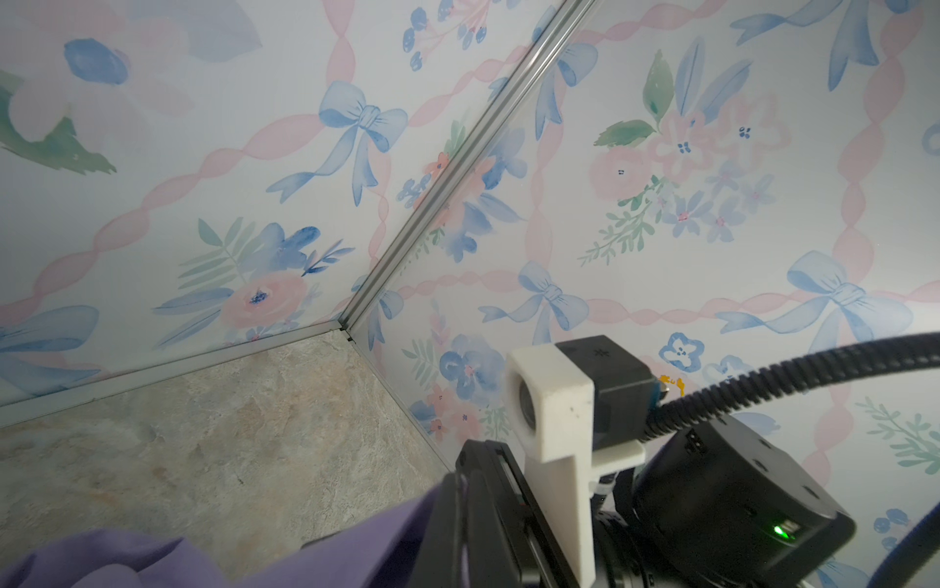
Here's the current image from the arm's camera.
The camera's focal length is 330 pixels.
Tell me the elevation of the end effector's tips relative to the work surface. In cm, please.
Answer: 38.8cm.
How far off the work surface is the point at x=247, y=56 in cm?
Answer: 37.7cm.
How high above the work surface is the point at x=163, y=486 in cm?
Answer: 0.0cm.
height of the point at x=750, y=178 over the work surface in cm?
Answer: 67.9cm.
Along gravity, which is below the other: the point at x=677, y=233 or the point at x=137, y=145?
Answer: The point at x=137, y=145.
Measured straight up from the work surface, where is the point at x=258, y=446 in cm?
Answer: 0.0cm.
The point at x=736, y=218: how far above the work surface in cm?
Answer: 63.2cm.
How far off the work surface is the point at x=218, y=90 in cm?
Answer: 34.2cm.
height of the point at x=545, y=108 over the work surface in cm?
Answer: 57.0cm.
